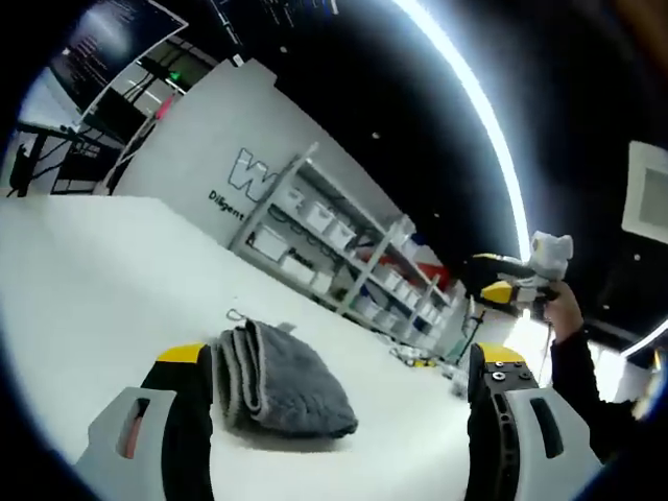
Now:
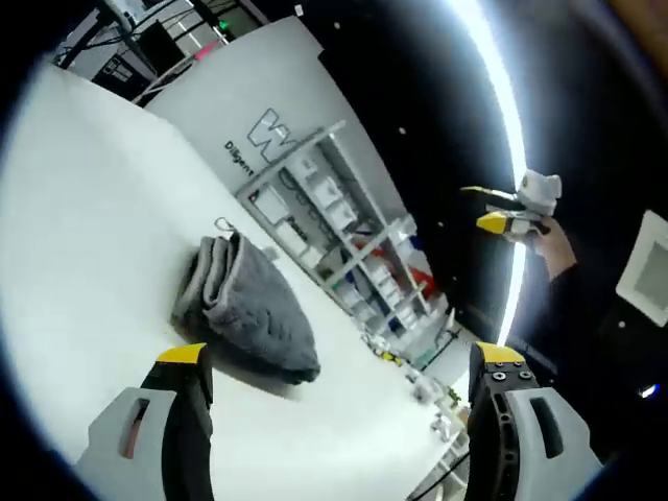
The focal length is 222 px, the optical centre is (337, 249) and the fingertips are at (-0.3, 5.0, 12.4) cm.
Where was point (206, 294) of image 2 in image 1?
[247, 401]
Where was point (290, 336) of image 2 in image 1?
[325, 405]
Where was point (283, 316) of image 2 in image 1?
[315, 390]
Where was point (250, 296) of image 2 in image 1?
[283, 387]
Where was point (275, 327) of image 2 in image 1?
[311, 405]
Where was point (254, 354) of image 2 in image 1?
[298, 431]
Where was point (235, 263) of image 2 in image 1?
[260, 358]
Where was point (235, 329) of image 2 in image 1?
[280, 422]
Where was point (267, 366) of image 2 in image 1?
[311, 434]
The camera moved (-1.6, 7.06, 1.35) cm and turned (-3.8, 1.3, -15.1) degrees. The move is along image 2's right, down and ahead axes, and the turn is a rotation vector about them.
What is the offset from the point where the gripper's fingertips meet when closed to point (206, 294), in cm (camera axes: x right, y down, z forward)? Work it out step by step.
Same point in image 1: (247, 401)
Lens distortion: too large to triangulate
Depth ≈ 15.9 cm
Right of the camera ≈ -11.0 cm
Down from the camera ≈ 3.8 cm
Offset = (right, down, depth) − fingertips = (-11.0, 3.8, 15.9) − (-0.3, 5.0, 12.4) = (-10.7, -1.2, 3.5) cm
Would closing now pinch that exact spot? no
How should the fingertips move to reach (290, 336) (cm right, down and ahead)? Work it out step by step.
Same point in image 1: (325, 405)
Lens distortion: too large to triangulate
Depth ≈ 20.5 cm
Right of the camera ≈ -4.7 cm
Down from the camera ≈ 8.6 cm
Offset = (right, down, depth) − fingertips = (-4.7, 8.6, 20.5) − (-0.3, 5.0, 12.4) = (-4.4, 3.6, 8.1) cm
Would closing now pinch that exact spot? no
